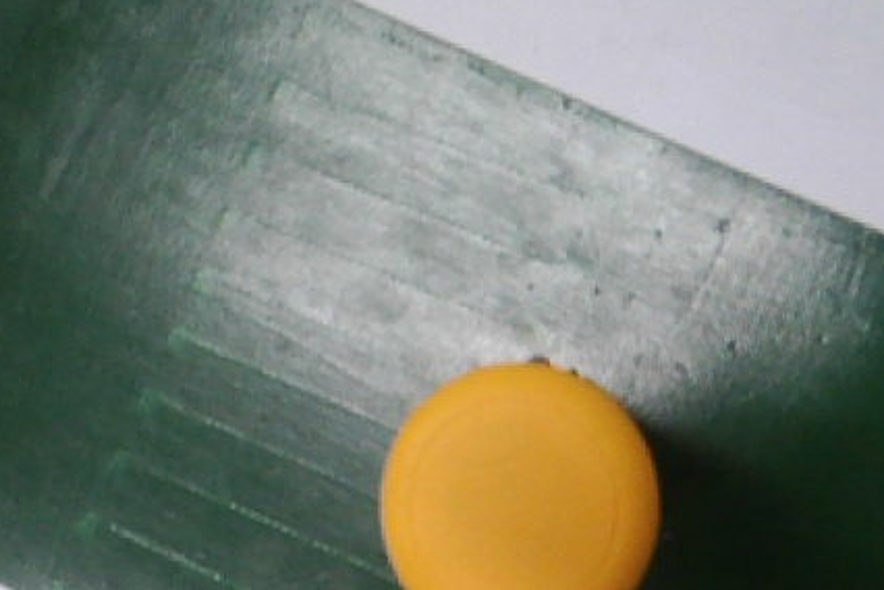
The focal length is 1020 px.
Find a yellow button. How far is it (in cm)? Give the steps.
Location: (517, 478)
Edges: (382, 507), (658, 507)
Size in pixels = 658 - 382 = 276 px
Actual size ≈ 4.0 cm
Depth = focal length · actual size / size in pixels = 1020 · 4.0 / 276 = 14.8 cm
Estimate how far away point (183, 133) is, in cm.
22.6
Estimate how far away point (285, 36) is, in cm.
22.2
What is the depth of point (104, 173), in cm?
22.9
